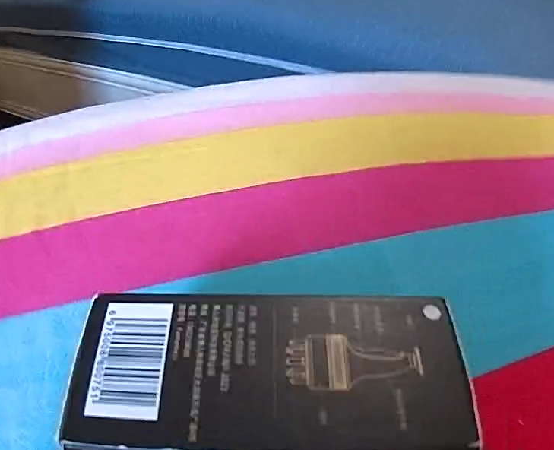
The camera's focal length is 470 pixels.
If you measured from the camera, how much farther would point <517, 133> be than point <318, 408>, in centimetres? Roughly is fine.
18

If you measured from the camera, how much farther would point <2, 444> be than the black box seen at <270, 387>, in centimetres? Roughly is fine.
2

If you measured from the camera, how much farther would point <235, 75> be than point <330, 370>, in centimetres? Roughly is fine.
75

Find the distance between point <359, 124> and the camera. (in centimetres) Roughly is fine.
25

